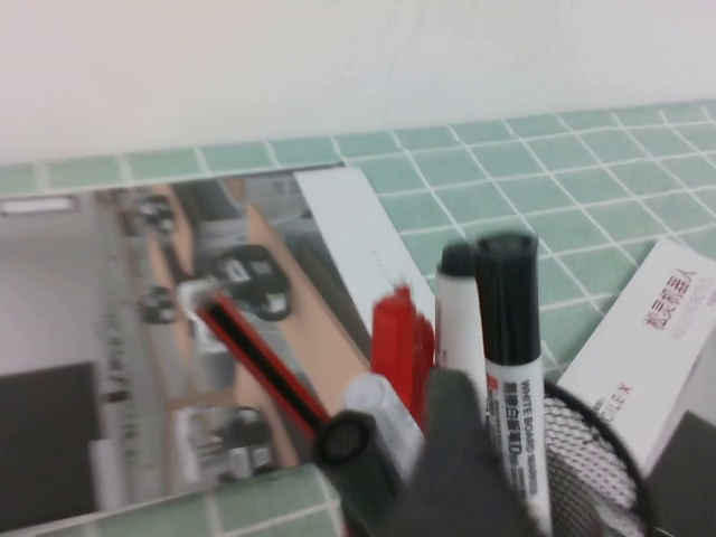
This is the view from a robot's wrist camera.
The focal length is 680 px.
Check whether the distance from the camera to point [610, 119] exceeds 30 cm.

Yep

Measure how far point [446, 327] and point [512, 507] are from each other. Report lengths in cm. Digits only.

11.6

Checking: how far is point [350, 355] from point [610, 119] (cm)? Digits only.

35.5

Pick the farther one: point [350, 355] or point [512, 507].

point [350, 355]

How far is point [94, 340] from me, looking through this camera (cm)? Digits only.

33.1

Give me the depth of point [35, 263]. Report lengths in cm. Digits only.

36.3

